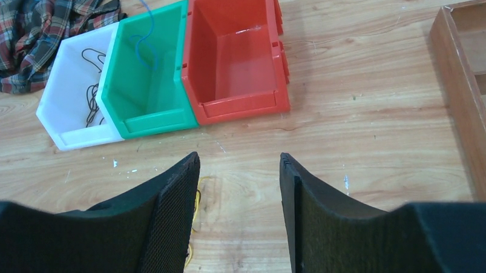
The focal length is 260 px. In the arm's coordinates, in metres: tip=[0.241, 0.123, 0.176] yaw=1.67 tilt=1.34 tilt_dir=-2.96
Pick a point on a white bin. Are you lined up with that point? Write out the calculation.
White bin: pixel (63, 109)
Going straight down, the gripper lands at: (293, 206)
Error right in the image ≈ -0.342 m
Error up in the image ≈ 0.155 m
Image right, in the arm's axes = (cos(yaw), sin(yaw)) = (cos(1.67), sin(1.67)) = (-0.099, 0.995)
Image up, in the arm's axes = (-sin(yaw), cos(yaw)) = (-0.995, -0.099)
Move = error right · image right + error up · image up = -0.342 · (-0.099, 0.995) + 0.155 · (-0.995, -0.099) = (-0.120, -0.356) m
Goal = tip + move = (0.241, 0.123) + (-0.120, -0.356) = (0.121, -0.233) m
Distance to move = √((-0.120)² + (-0.356)²) = 0.376 m
Lined up (within 0.02 m)? 0.376 ≥ 0.02, so no
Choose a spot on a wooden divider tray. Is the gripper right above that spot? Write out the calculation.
Wooden divider tray: pixel (469, 34)
Going straight down, the gripper lands at: (293, 206)
Error right in the image ≈ 0.221 m
Error up in the image ≈ 0.180 m
Image right, in the arm's axes = (cos(yaw), sin(yaw)) = (cos(1.67), sin(1.67)) = (-0.099, 0.995)
Image up, in the arm's axes = (-sin(yaw), cos(yaw)) = (-0.995, -0.099)
Move = error right · image right + error up · image up = 0.221 · (-0.099, 0.995) + 0.180 · (-0.995, -0.099) = (-0.201, 0.202) m
Goal = tip + move = (0.241, 0.123) + (-0.201, 0.202) = (0.040, 0.325) m
Distance to move = √((-0.201)² + 0.202²) = 0.285 m
Lined up (within 0.02 m)? 0.285 ≥ 0.02, so no
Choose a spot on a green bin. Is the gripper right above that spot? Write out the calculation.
Green bin: pixel (144, 100)
Going straight down, the gripper lands at: (293, 206)
Error right in the image ≈ -0.222 m
Error up in the image ≈ 0.172 m
Image right, in the arm's axes = (cos(yaw), sin(yaw)) = (cos(1.67), sin(1.67)) = (-0.099, 0.995)
Image up, in the arm's axes = (-sin(yaw), cos(yaw)) = (-0.995, -0.099)
Move = error right · image right + error up · image up = -0.222 · (-0.099, 0.995) + 0.172 · (-0.995, -0.099) = (-0.149, -0.238) m
Goal = tip + move = (0.241, 0.123) + (-0.149, -0.238) = (0.092, -0.115) m
Distance to move = √((-0.149)² + (-0.238)²) = 0.281 m
Lined up (within 0.02 m)? 0.281 ≥ 0.02, so no
